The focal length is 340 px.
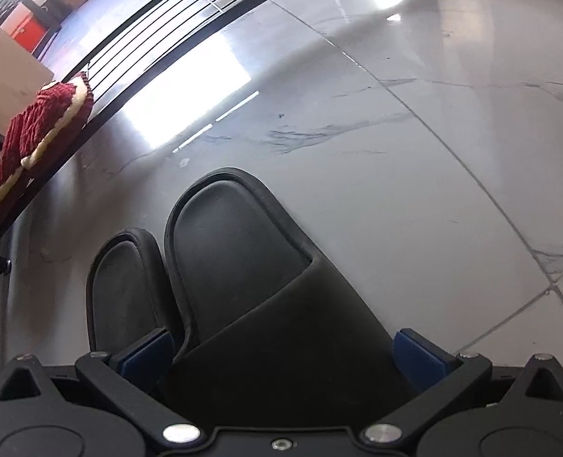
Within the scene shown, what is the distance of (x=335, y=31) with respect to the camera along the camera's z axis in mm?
319

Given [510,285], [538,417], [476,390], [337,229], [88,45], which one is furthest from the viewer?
[88,45]

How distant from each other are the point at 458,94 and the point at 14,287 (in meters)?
0.59

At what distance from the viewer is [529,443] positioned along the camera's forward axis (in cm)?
4.1

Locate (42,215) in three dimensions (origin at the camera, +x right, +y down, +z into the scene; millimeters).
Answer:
(-354, -26, 422)

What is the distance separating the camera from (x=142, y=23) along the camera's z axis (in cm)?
57.6

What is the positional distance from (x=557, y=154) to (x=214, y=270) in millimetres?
250

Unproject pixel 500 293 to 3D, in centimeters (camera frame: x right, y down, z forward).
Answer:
(12.2, 3.4, 16.1)

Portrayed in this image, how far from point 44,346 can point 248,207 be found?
29.2 cm

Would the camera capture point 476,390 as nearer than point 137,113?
Yes

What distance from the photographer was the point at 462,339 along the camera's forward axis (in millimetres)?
159

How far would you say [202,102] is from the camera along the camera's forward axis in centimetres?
35.0

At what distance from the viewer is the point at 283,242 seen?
20.5 cm

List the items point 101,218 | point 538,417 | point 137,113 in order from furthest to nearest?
1. point 137,113
2. point 101,218
3. point 538,417

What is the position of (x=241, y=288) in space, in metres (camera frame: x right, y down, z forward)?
(-0.024, 0.036, 0.205)

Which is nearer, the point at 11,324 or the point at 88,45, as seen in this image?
the point at 11,324

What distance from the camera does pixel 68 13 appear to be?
179.9cm

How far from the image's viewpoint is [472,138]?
208 millimetres

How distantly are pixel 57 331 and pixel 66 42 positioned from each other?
141.6 centimetres

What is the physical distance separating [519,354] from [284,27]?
1.293ft

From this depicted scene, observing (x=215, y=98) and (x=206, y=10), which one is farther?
(x=206, y=10)

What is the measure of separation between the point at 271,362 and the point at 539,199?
0.613 feet

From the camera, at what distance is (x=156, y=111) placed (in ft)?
1.26
